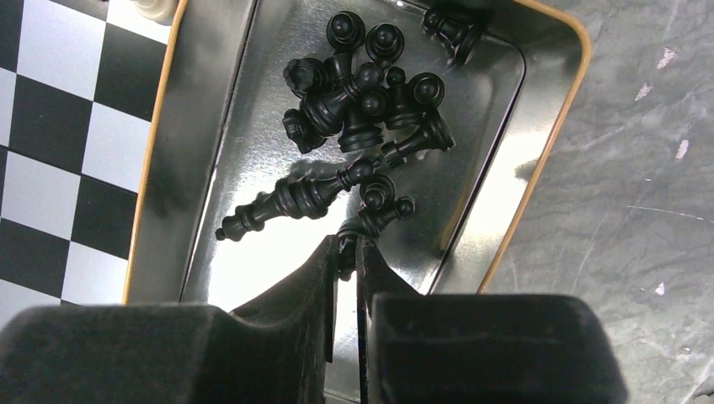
> What is the distance between the camera and point column 196, row 242? Report lengths in inches. A rough figure will do. Return JSON.
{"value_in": 7}
> What is the distance between the camera and point column 414, row 203? Report lengths in inches. A rough figure will do. Return JSON.
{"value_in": 6}
> What is the distance between the camera and point column 265, row 250? Report lengths in inches. A rough figure will do. Return JSON.
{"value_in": 7}
> What is the distance between the camera and point column 679, row 388? Report lengths in inches. A rough figure will do. Return JSON.
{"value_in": 7}
> What is the distance between the camera and point column 424, row 18? Report lengths in inches. A rough figure will do. Return JSON.
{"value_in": 6}
> What is the distance between the camera and point column 103, row 46? Report lengths in inches. A rough figure will do. Return JSON.
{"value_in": 6}
